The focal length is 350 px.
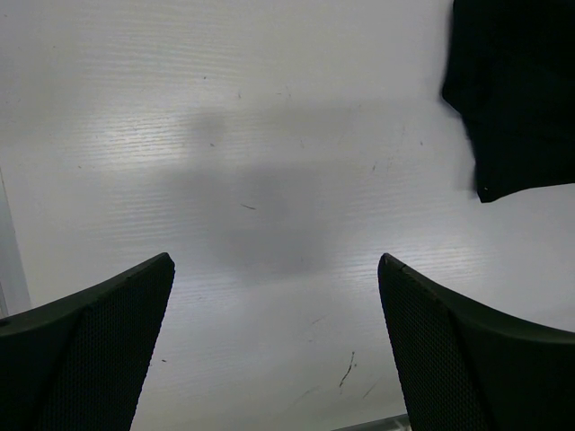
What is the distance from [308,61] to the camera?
27.8 cm

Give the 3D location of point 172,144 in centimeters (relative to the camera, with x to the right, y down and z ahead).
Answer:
(-8.8, -5.7, 26.9)

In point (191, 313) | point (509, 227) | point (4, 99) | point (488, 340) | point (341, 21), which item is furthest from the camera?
point (509, 227)

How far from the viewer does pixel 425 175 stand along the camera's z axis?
32.3 centimetres

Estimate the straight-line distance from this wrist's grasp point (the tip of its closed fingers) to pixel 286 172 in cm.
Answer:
15.4

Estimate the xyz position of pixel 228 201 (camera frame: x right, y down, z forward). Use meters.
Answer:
(-0.048, -0.014, 0.288)

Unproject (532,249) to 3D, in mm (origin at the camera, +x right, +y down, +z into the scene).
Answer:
(260, 32, 371)

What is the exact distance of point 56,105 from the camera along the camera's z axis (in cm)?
24.6

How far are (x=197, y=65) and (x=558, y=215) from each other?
1.264ft

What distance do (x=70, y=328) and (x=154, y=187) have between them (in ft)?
0.679

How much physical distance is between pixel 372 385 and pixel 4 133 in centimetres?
38.6

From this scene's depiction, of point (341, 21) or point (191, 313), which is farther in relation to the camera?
point (191, 313)

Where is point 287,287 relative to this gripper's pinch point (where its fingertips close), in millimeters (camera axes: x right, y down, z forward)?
(6, 45, 167)

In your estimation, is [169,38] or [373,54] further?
[373,54]

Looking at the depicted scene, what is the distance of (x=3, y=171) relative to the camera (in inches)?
9.75

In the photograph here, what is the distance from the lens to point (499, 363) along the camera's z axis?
0.062m

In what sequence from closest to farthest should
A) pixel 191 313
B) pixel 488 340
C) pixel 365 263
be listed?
pixel 488 340
pixel 191 313
pixel 365 263

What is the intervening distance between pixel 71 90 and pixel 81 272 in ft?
0.446

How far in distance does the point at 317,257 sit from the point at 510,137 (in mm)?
214

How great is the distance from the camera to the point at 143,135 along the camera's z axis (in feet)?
0.862

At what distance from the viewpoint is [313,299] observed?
1.065 feet

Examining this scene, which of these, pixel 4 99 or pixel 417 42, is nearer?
pixel 4 99

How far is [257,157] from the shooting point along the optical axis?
28.5cm

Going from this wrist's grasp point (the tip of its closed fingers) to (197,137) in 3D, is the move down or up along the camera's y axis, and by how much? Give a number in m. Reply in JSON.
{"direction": "up", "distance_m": 0.079}

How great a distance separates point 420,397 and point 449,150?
0.274 meters

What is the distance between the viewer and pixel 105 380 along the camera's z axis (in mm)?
94

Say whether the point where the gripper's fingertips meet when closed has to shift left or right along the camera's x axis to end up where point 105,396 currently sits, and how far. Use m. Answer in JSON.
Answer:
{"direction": "left", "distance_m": 0.043}
